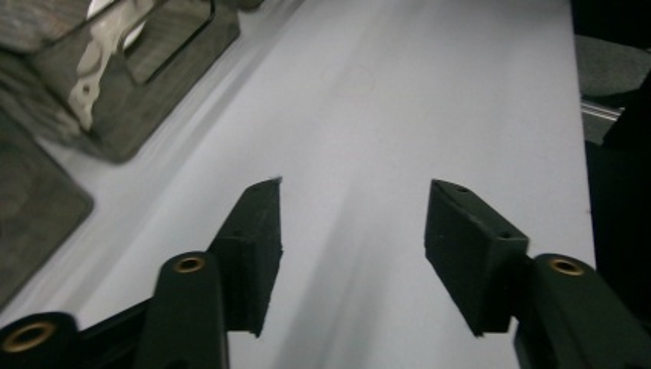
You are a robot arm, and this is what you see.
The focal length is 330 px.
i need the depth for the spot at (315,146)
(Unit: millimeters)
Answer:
213 millimeters or so.
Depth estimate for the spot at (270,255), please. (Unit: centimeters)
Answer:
Somewhere near 8.6 centimeters.
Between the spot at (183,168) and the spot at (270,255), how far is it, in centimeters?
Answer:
Looks like 13.7 centimeters.
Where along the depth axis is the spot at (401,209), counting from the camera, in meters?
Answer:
Its depth is about 0.191 meters.
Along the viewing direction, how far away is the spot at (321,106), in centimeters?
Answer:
About 23.3 centimeters.
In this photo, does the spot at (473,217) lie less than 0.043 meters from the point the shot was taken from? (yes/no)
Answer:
no
